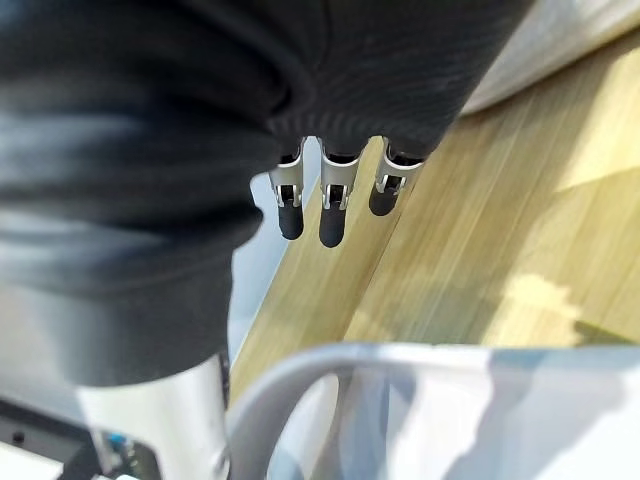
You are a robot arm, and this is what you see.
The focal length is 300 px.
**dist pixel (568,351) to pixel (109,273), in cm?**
It's about 11.6 centimetres.

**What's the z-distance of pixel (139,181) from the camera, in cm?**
4.3 centimetres, roughly.

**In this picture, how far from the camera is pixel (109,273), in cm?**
The camera is 4.4 centimetres from pixel (109,273).

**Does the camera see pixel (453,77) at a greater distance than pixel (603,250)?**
No

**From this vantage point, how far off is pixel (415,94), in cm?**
Around 6.4 centimetres.

